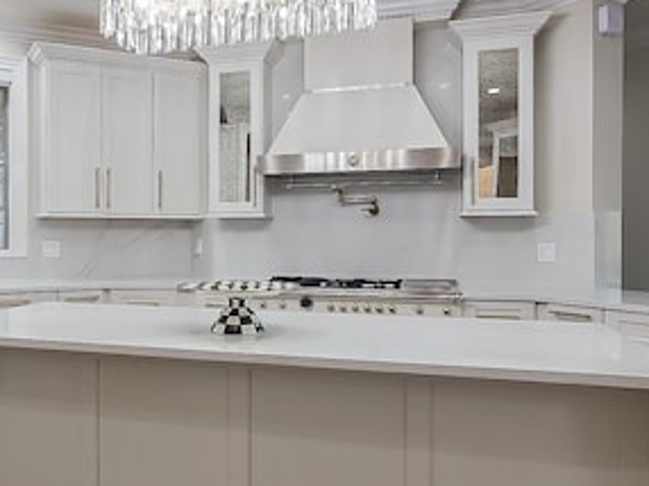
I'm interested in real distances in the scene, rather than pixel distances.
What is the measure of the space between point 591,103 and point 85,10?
9.89 ft

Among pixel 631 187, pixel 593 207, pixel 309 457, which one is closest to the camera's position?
pixel 309 457

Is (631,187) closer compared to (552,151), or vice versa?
(552,151)

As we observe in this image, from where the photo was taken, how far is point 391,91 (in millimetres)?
4178

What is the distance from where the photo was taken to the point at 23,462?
2.12 m

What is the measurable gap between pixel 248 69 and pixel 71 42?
1254mm

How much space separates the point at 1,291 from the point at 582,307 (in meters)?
3.10

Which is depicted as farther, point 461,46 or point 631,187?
point 631,187

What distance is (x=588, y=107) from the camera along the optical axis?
3.99 m

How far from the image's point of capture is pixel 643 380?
1.55 metres

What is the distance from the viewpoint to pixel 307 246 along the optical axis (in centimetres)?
448

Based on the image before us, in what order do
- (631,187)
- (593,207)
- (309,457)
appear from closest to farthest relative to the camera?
(309,457)
(593,207)
(631,187)

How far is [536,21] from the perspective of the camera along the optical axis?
4031mm

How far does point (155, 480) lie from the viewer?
6.66 feet

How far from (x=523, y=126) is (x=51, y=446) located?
3.08 m

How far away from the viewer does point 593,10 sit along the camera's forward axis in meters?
3.94

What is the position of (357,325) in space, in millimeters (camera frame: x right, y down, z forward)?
(92, 269, 2213)

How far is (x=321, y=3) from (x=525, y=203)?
218 centimetres

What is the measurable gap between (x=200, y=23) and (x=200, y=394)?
127 cm

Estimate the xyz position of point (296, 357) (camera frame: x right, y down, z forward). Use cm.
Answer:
(-8, 29, 171)

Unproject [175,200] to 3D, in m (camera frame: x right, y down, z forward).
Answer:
(-1.03, -0.28, 4.53)

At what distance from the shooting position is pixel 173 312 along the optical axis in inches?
96.2

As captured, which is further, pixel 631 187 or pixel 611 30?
pixel 631 187
